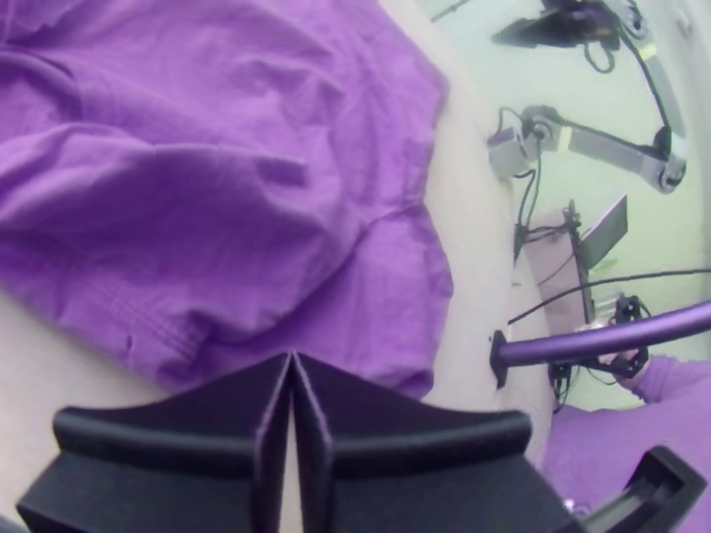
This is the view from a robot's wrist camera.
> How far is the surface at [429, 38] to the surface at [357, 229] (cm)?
54
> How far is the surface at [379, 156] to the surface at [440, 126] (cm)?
20
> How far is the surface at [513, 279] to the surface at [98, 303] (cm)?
47
